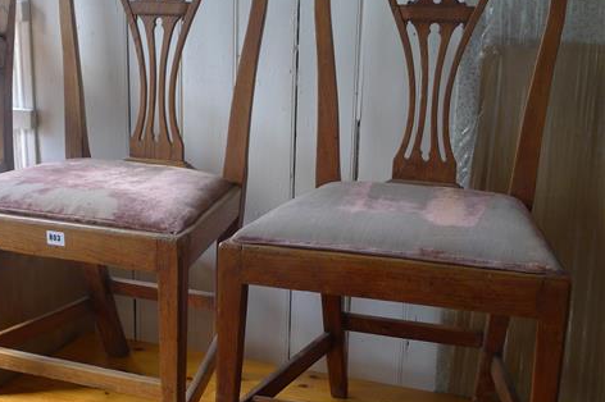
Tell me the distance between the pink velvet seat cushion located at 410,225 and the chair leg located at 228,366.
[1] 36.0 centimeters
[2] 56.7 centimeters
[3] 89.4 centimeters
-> 1
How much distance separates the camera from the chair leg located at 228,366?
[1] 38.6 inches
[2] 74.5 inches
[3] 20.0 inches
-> 2
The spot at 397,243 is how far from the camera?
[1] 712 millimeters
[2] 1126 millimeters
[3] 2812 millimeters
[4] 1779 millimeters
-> 4
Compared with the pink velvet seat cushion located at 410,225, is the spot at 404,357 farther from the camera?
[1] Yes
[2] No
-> 1
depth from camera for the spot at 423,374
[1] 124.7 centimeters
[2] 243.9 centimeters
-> 2
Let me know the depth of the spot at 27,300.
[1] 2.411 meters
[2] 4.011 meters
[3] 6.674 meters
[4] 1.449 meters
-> 1
